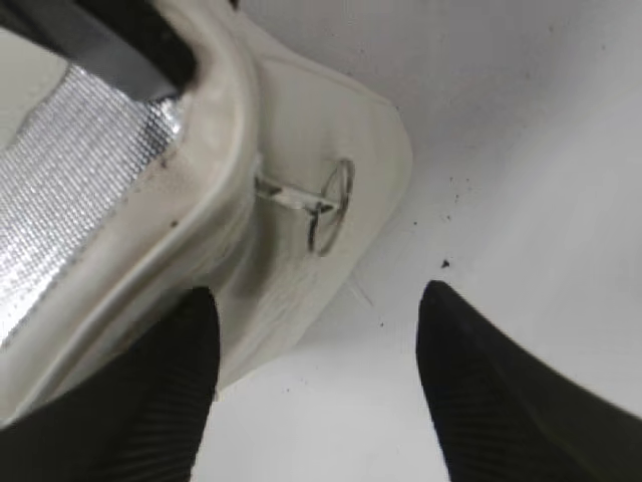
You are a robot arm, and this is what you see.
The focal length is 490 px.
the spot at (62, 238) compared to the spot at (319, 307), nearer: spot at (62, 238)
Distance (the spot at (319, 307), the spot at (62, 238)) (centimeters): 9.7
the spot at (471, 89) distance from viewpoint (centimeters): 18.1
range delta the spot at (597, 37) minus the spot at (208, 202) (centimeters): 6.7
